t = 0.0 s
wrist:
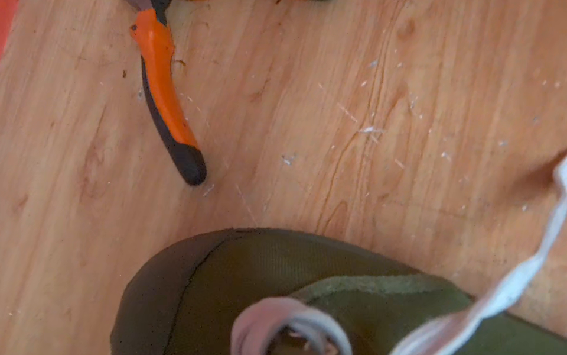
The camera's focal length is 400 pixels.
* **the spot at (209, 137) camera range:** 22.7 centimeters
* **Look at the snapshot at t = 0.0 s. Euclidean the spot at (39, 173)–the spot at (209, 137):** 14.7 centimeters
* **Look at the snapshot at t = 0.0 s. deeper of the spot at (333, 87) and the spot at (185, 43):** The spot at (185, 43)
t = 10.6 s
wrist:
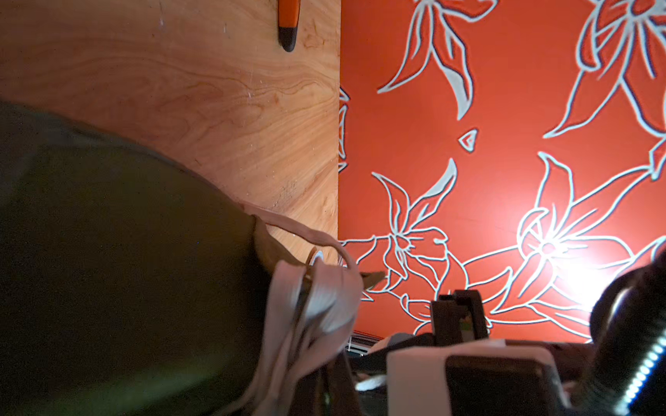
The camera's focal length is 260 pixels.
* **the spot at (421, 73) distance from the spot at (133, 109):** 51.3 centimeters
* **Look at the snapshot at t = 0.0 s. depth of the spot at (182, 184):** 22.9 centimeters
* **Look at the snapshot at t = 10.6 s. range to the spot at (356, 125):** 57.4 centimeters
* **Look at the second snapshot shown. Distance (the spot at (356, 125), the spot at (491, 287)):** 48.0 centimeters
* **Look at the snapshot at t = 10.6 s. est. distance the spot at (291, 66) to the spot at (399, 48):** 32.4 centimeters
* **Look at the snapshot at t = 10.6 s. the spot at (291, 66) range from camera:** 26.9 centimeters
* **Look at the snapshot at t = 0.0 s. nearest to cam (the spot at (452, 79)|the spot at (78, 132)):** The spot at (452, 79)
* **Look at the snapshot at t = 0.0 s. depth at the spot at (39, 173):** 29.5 centimeters
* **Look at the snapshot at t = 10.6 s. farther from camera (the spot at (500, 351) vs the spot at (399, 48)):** The spot at (399, 48)
